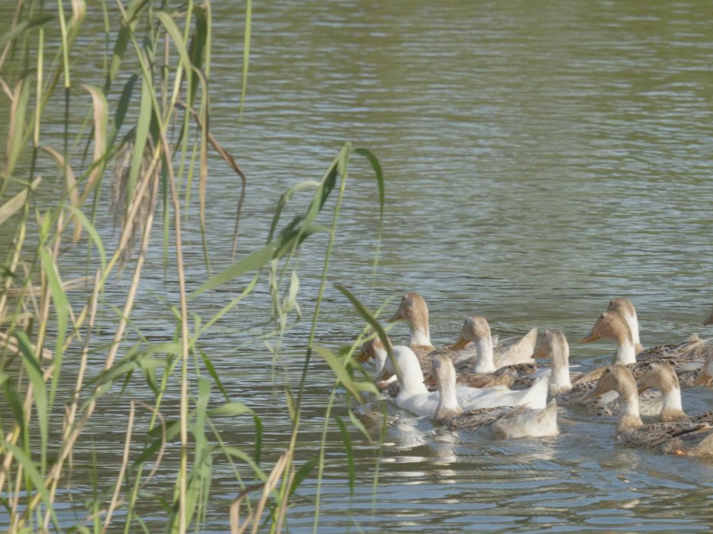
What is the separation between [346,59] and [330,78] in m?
3.66

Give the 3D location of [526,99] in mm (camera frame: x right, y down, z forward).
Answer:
(2238, -2208, 42778)

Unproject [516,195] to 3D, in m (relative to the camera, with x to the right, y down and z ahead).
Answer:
(1.55, -0.70, 31.61)

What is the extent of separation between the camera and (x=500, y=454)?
16.7m

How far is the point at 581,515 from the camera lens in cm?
1421

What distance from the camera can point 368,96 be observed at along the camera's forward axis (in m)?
43.1

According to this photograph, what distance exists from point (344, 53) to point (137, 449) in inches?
1383

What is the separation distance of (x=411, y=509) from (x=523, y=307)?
9.19 metres

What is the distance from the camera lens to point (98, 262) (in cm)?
2399

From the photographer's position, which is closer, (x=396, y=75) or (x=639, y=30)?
(x=396, y=75)

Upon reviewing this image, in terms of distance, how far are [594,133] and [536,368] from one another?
693 inches

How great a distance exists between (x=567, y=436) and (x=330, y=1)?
154 ft

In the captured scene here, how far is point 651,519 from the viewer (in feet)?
46.1

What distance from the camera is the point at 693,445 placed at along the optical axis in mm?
16607

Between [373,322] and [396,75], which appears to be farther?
[396,75]

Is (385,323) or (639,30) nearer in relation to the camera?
(385,323)

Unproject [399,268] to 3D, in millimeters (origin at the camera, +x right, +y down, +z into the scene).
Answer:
(344, 15, 25765)

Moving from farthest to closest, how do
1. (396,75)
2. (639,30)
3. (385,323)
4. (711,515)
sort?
1. (639,30)
2. (396,75)
3. (385,323)
4. (711,515)

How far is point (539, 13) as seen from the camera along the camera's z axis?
192ft

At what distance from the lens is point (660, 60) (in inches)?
1946

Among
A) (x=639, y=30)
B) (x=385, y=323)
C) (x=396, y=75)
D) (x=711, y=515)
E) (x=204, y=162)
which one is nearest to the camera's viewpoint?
(x=204, y=162)

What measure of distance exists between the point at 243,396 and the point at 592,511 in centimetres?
454

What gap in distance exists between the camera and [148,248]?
88.5ft
